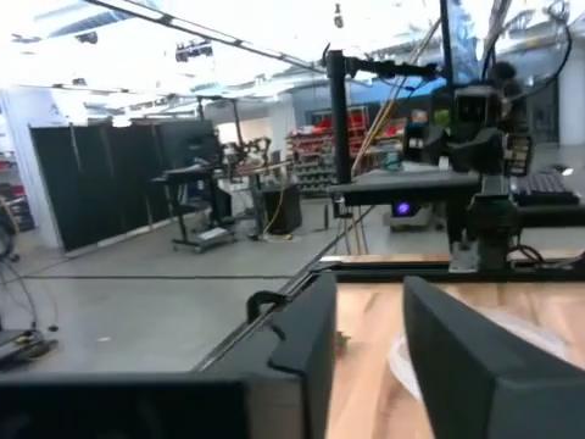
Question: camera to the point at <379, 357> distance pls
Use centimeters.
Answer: roughly 49.6 cm

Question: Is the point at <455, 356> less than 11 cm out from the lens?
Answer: yes

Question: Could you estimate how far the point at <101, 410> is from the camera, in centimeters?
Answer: roughly 3.8 cm

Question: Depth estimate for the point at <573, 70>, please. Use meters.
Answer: roughly 4.076 m

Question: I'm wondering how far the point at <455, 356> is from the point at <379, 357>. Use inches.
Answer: roughly 18.2 in

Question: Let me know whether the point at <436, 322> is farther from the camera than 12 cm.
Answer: no

